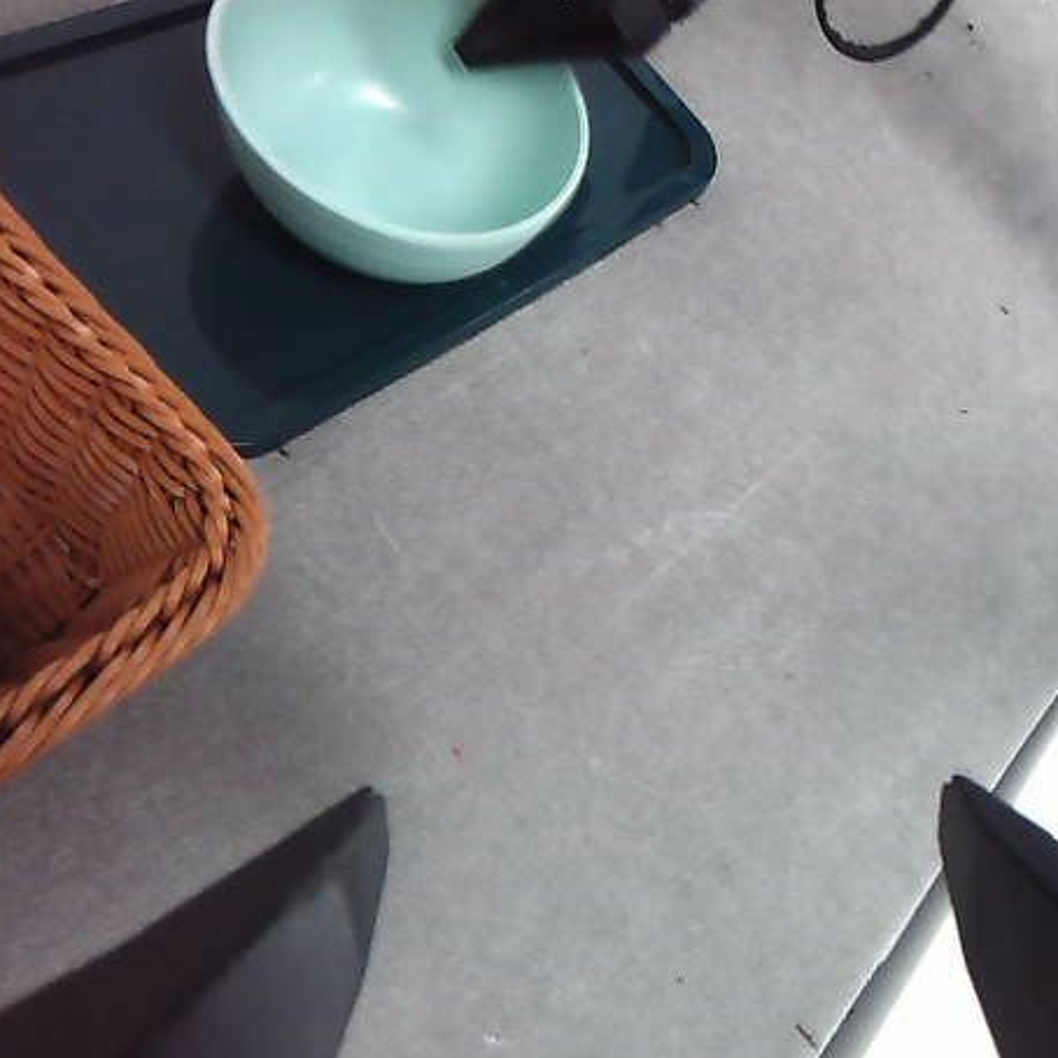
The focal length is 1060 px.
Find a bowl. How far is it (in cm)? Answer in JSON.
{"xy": [395, 136], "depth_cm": 39.9}
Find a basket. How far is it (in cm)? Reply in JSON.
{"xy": [43, 464], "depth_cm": 28.3}
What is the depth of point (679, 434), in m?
0.404
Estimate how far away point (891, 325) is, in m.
0.478
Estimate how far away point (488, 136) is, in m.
0.396
